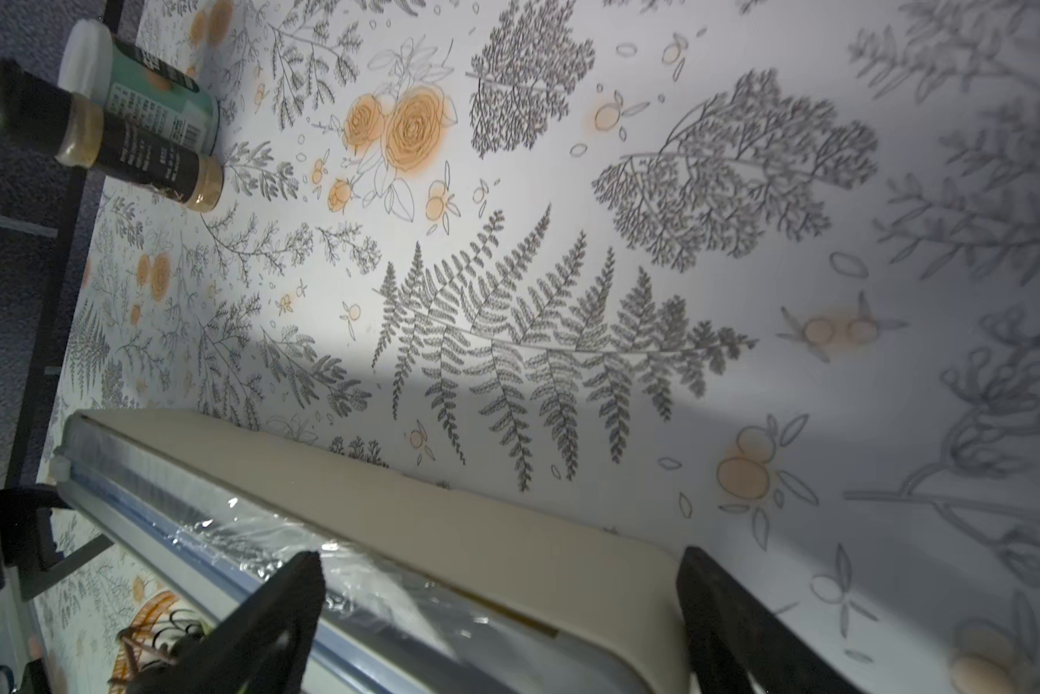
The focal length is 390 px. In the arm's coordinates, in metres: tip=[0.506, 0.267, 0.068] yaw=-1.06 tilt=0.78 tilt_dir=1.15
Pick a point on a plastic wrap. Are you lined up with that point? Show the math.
Plastic wrap: pixel (389, 611)
Spot straight below the gripper: (565, 522)
Offset right in the picture ≈ -0.026 m
Offset up in the picture ≈ -0.012 m
Picture right, in the arm's axes = (cos(yaw), sin(yaw)) = (cos(-1.06), sin(-1.06)) = (0.489, -0.872)
Picture up, in the arm's axes = (-sin(yaw), cos(yaw)) = (0.872, 0.489)
Move = offset right × picture right + offset up × picture up = -0.026 × (0.489, -0.872) + (-0.012) × (0.872, 0.489) = (-0.023, 0.017) m
New position = tip + move = (0.506, 0.267) + (-0.023, 0.017) = (0.483, 0.284) m
Length of the move = √((-0.023)² + 0.017²) = 0.029 m
Lined up (within 0.02 m)? 0.029 ≥ 0.02, so no
